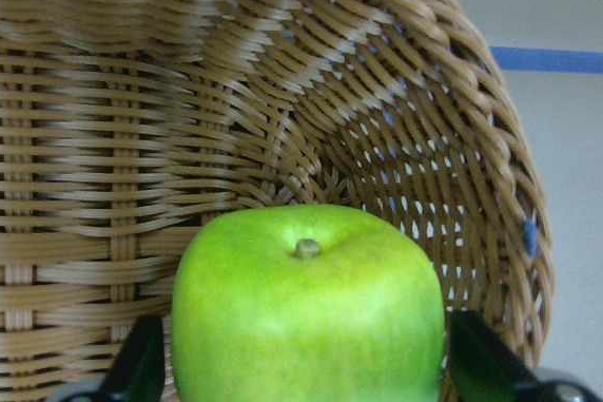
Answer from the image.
(1) What vertical offset, in the gripper frame, lies between the green apple at <304, 302> and the gripper's approach axis?
Solution: About 0.023 m up.
